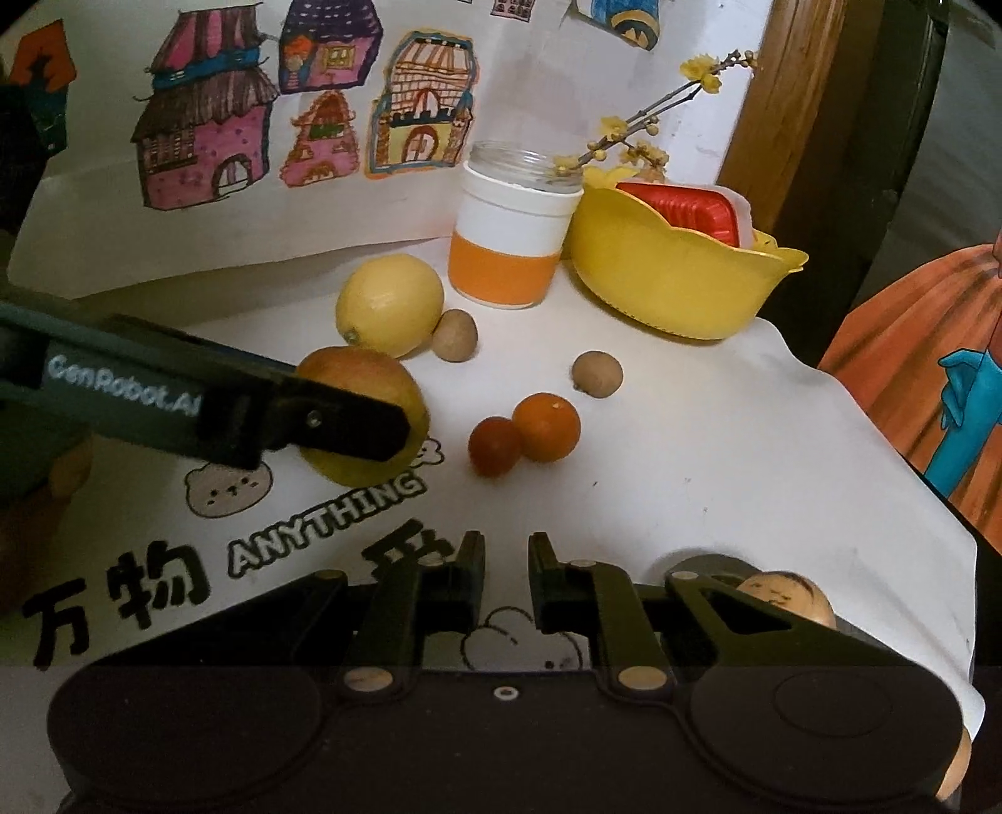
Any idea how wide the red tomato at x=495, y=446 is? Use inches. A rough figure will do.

~1 in

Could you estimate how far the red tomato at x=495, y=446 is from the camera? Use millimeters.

~194 mm

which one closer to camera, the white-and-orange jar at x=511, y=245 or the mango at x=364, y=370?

The mango

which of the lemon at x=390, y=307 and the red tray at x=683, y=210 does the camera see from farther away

The red tray

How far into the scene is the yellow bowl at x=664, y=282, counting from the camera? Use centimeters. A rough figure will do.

~30 cm

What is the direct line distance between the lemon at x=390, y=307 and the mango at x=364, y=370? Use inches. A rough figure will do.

~3 in

